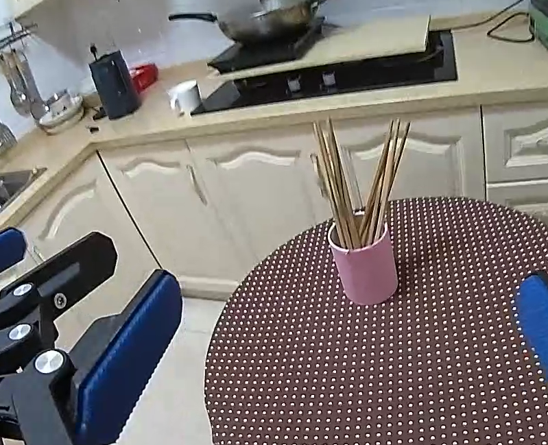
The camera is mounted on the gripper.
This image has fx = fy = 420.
The distance between the lens and point [442, 405] is 17 inches.
From the viewpoint of this photo, point [467, 182] is 38 inches away.
The distance between the lens and point [174, 174] is 51 inches.
The distance between the lens and point [393, 372] is 19 inches.
Point [316, 297] is at a depth of 25 inches.
For point [464, 289] versus point [538, 379], the deeper object is point [464, 289].
The distance separating point [464, 289] and point [174, 174] is roughly 38 inches.
